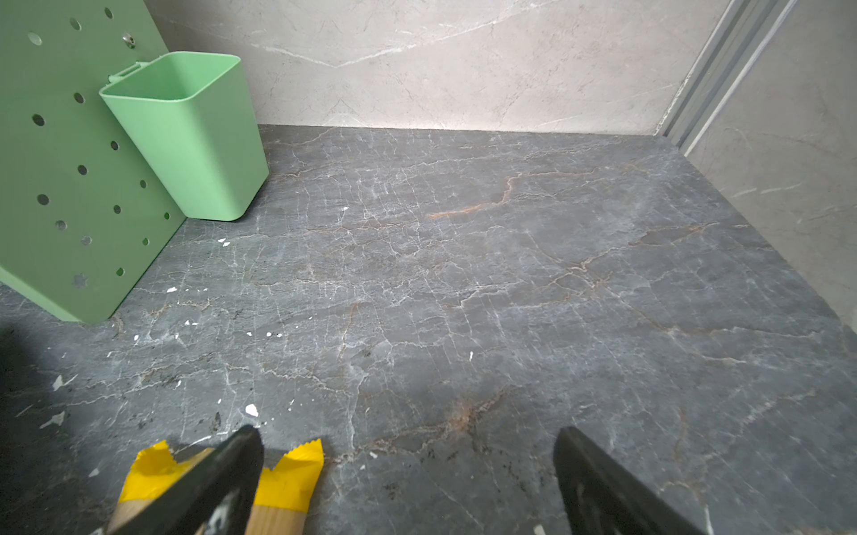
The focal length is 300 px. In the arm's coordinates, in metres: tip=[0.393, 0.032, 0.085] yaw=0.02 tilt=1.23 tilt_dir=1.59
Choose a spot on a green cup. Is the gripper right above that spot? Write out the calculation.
Green cup: pixel (190, 134)
Where the gripper would land: (413, 488)
Offset right in the image: about -0.157 m
Offset up in the image: about 0.177 m
Image right, in the arm's axes = (cos(yaw), sin(yaw)) = (cos(0.02), sin(0.02)) = (1.000, 0.020)
Image up, in the arm's axes = (-sin(yaw), cos(yaw)) = (-0.020, 1.000)
Move = offset right * image right + offset up * image up = -0.157 * (1.000, 0.020) + 0.177 * (-0.020, 1.000) = (-0.161, 0.174) m
Target = tip + move = (0.393, 0.032) + (-0.161, 0.174) = (0.232, 0.206) m
Length of the move = sqrt((-0.161)^2 + 0.174^2) = 0.237 m
Lined up (within 0.02 m)? 0.237 >= 0.02, so no
